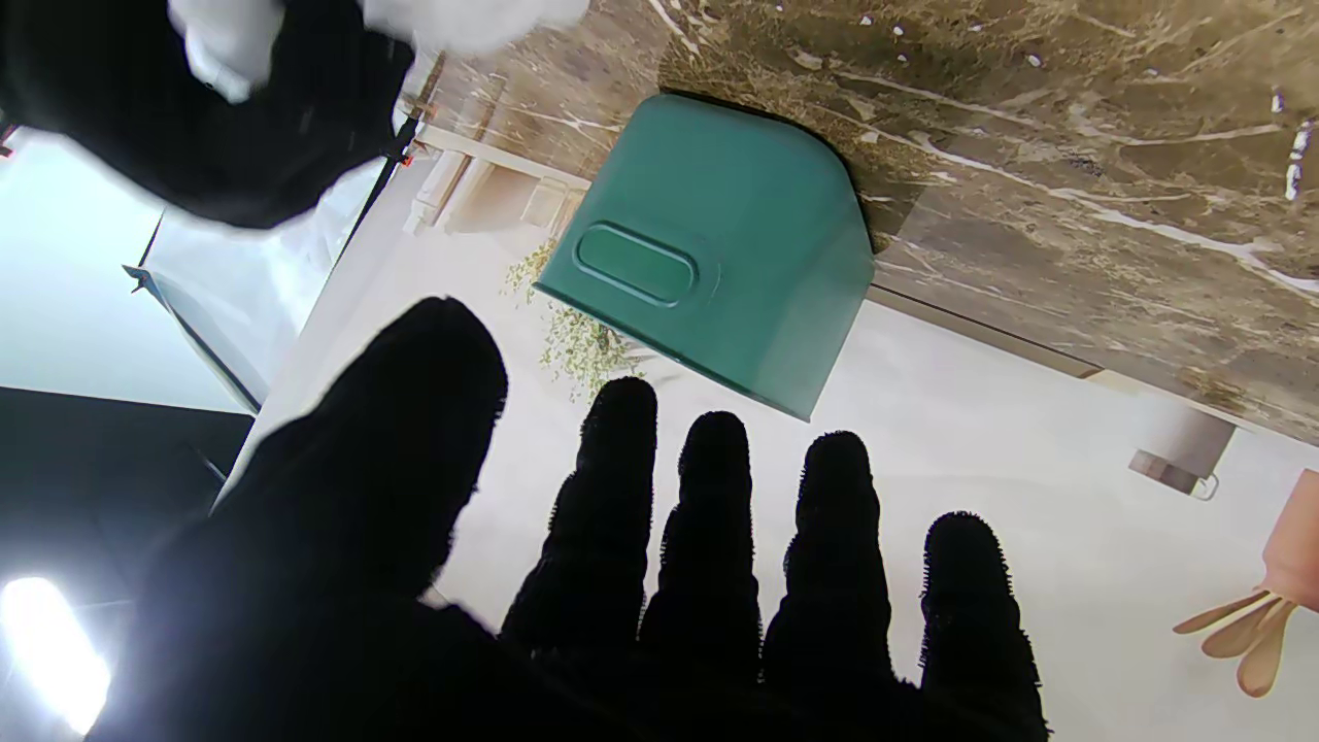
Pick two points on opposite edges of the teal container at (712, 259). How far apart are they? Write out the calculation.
Actual size ≈ 14.3 cm
Edges: (669, 357), (786, 123)
Size in the image = √((786 − 669)² + (357 − 123)²) = 262 px
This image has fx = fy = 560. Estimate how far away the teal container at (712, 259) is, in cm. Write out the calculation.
Depth = focal length × actual size / size in the image = 560 × 14.3 / 262 = 30.6 cm
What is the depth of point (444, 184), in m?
1.04
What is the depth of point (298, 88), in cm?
17.2
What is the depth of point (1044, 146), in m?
0.23
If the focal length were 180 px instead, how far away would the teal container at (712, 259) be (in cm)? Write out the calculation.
Depth = focal length × actual size / size in the image = 180 × 14.3 / 262 = 9.8 cm
